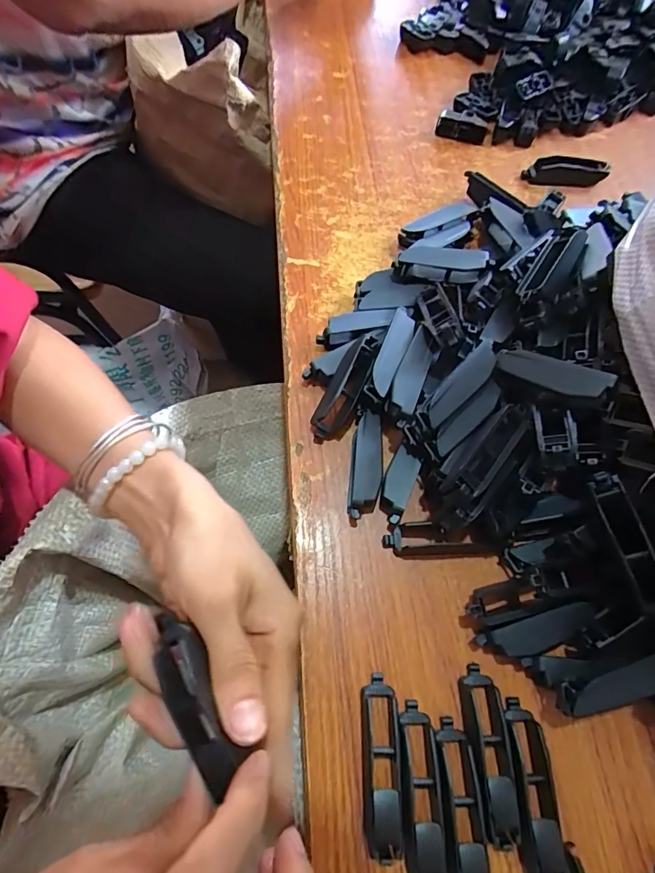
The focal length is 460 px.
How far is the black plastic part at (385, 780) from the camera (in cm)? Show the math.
Endpoints: (377, 674), (384, 864)
Actual span ≈ 9.6 cm
Span in the image = √((384 − 377)² + (864 − 674)²) = 190 px
Distance from the camera = focal length × actual span / span in the image = 460 × 9.6 / 190 = 23.2 cm
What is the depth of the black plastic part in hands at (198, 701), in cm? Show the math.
Endpoints: (156, 616), (234, 776)
Actual span ≈ 7.1 cm
Span in the image = √((234 − 156)² + (776 − 616)²) = 178 px
Distance from the camera = focal length × actual span / span in the image = 460 × 7.1 / 178 = 18.3 cm
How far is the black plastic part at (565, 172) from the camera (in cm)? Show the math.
Endpoints: (524, 170), (609, 175)
Actual span ≈ 7.8 cm
Span in the image = √((609 − 524)² + (175 − 170)²) = 85 px
Distance from the camera = focal length × actual span / span in the image = 460 × 7.8 / 85 = 42.2 cm
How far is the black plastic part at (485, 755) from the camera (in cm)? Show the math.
Endpoints: (474, 663), (505, 849)
Actual span ≈ 9.7 cm
Span in the image = √((505 − 474)² + (849 − 663)²) = 189 px
Distance from the camera = focal length × actual span / span in the image = 460 × 9.7 / 189 = 23.6 cm
